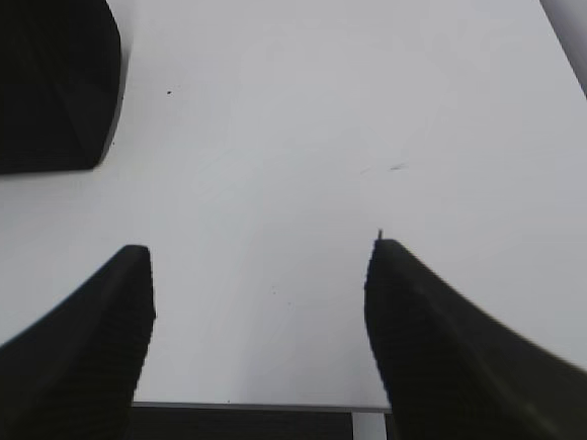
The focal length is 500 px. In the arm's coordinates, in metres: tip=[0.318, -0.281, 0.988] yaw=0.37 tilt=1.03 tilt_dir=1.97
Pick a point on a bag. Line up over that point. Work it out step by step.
Bag: at (19, 66)
Going straight down, the gripper lands at: (271, 427)
Error right in the image ~ -0.161 m
Error up in the image ~ 0.205 m
Image right, in the arm's axes = (cos(yaw), sin(yaw)) = (cos(0.37), sin(0.37)) = (0.932, 0.362)
Image up, in the arm's axes = (-sin(yaw), cos(yaw)) = (-0.362, 0.932)
Move = error right * image right + error up * image up = -0.161 * (0.932, 0.362) + 0.205 * (-0.362, 0.932) = (-0.224, 0.133) m
New position = tip + move = (0.318, -0.281) + (-0.224, 0.133) = (0.094, -0.148) m
Length of the move = sqrt((-0.224)**2 + 0.133**2) = 0.261 m
Lined up before the move (within 0.02 m)? 0.261 >= 0.02, so no
